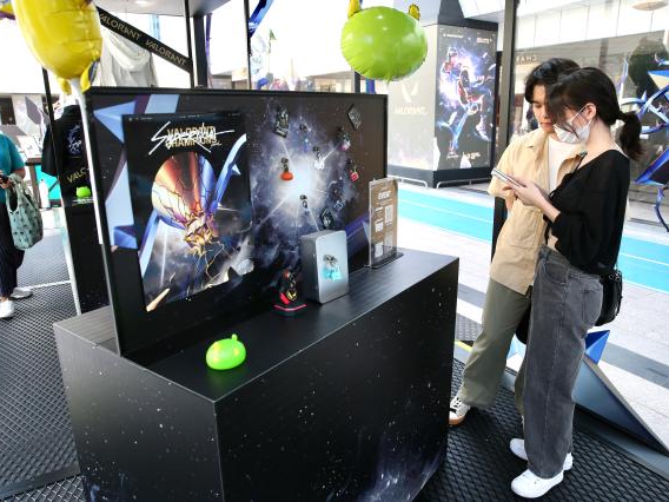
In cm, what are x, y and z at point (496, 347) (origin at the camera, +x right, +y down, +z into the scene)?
(67, 40, 203)

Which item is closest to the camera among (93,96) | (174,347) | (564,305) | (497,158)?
(93,96)

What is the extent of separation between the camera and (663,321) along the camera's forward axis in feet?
10.7

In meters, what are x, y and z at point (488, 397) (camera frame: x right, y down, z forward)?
(0.67, 0.64, 2.14)

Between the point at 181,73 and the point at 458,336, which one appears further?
the point at 181,73

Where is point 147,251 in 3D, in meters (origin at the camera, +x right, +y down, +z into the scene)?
(-0.40, 0.00, 1.07)

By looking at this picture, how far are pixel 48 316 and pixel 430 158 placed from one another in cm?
674

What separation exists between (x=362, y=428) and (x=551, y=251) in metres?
0.82

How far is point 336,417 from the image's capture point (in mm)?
1288

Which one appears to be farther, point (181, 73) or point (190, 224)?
point (181, 73)

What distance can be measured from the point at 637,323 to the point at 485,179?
658cm

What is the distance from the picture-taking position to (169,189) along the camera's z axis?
109 cm

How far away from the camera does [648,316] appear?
3.35 metres

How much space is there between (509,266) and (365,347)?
809mm

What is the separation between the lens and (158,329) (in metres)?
1.14

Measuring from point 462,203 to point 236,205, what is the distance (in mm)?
6727

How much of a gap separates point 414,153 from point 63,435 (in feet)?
25.9

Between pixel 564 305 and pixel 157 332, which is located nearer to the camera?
pixel 157 332

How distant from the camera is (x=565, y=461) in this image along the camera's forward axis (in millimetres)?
1917

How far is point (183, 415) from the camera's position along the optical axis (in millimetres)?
988

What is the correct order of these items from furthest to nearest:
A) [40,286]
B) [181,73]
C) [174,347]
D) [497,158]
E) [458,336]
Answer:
[181,73] > [40,286] > [458,336] > [497,158] > [174,347]

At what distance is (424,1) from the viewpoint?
8.31 meters

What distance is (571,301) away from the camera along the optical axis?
1.53 metres
